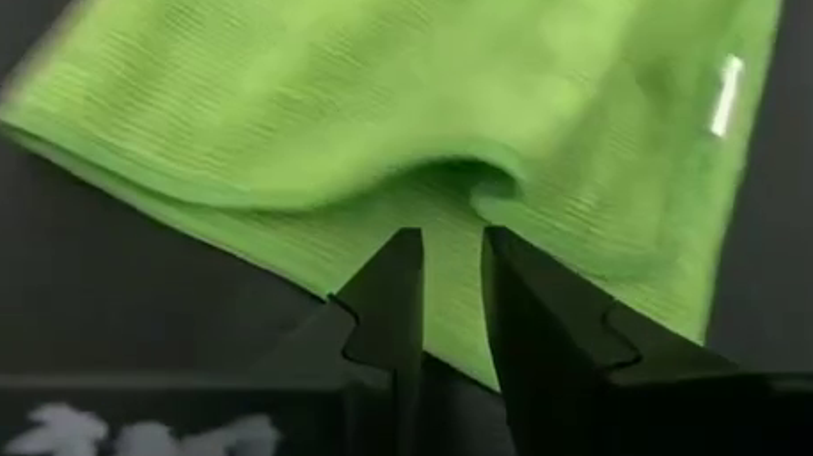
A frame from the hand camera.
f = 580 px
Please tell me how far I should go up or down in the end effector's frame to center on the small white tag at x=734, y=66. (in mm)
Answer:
up: 23
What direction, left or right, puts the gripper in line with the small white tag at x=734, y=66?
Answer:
right
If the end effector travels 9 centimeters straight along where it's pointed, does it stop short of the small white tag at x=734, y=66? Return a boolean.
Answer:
False
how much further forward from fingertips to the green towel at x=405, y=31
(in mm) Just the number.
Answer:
50
